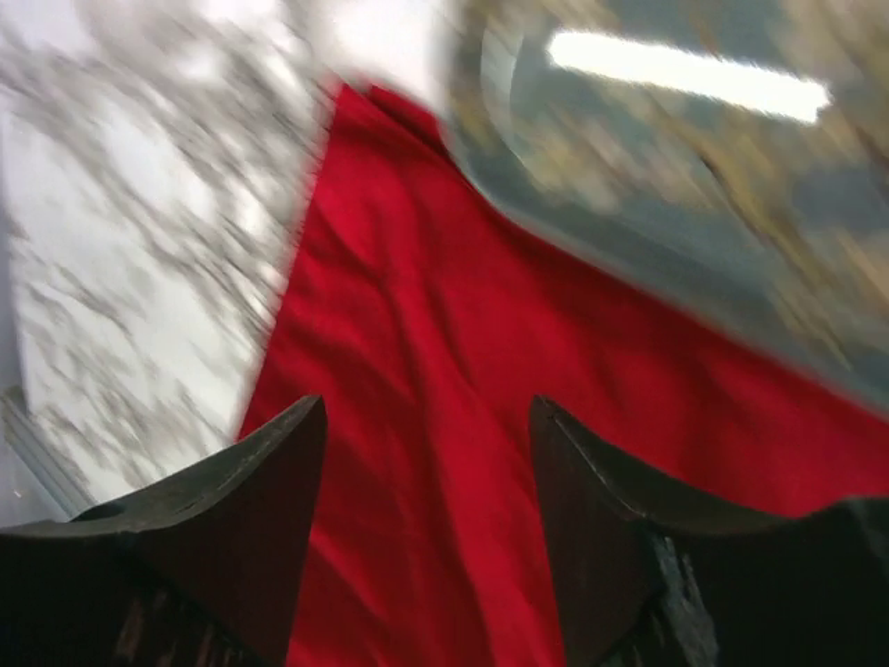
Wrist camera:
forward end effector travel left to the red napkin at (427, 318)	2.5 in
